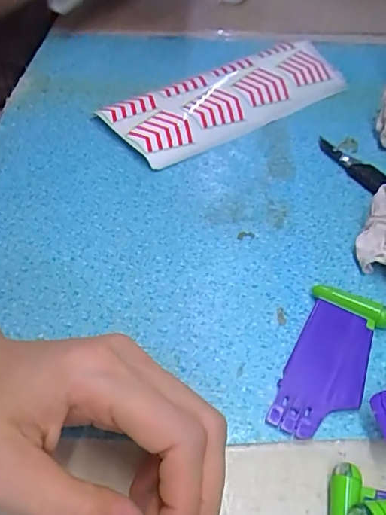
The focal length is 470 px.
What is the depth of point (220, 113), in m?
0.404
